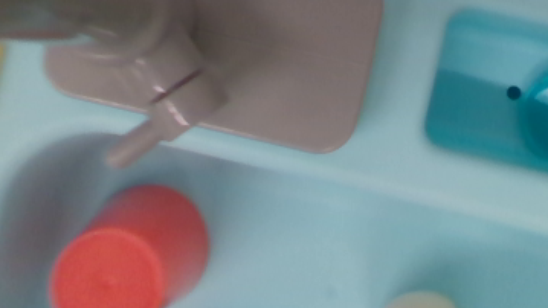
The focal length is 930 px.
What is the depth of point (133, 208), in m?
0.29
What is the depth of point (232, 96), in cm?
24.1
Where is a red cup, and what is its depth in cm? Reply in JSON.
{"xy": [138, 256], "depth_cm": 26.1}
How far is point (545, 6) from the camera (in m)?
0.26
